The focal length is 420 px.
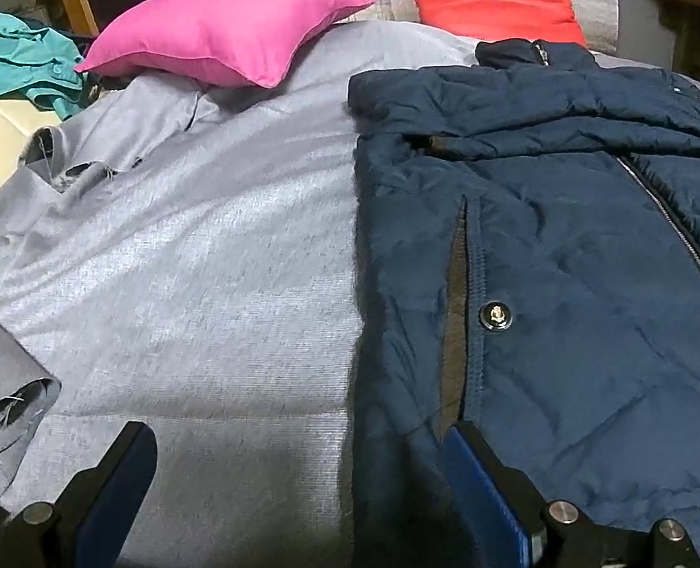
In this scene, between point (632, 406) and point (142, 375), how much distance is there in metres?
0.265

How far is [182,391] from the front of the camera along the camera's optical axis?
0.707 ft

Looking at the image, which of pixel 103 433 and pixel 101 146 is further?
pixel 101 146

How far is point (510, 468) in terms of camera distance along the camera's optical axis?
86 mm

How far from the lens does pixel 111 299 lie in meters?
0.278

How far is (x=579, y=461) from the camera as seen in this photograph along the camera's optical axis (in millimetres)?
143

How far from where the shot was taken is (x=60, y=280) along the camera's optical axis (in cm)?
29.9

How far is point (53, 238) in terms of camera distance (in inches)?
14.18

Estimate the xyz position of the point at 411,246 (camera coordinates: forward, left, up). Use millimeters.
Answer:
(230, -34, 21)

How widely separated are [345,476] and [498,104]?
314 millimetres

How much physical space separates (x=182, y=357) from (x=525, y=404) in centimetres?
18.8

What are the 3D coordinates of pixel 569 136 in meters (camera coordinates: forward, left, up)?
(0.308, -0.188, 0.126)

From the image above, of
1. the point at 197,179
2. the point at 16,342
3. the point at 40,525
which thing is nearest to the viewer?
the point at 40,525

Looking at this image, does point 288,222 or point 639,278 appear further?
point 288,222

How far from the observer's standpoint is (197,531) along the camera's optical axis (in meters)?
0.164

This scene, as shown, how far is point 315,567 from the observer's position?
15.3cm

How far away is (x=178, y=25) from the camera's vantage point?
0.504 meters

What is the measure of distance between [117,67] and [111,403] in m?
0.612

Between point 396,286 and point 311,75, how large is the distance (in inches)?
21.65

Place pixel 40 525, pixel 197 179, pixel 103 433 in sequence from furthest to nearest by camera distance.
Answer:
pixel 197 179 > pixel 103 433 > pixel 40 525

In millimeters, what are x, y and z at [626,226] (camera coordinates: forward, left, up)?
(230, -181, 40)
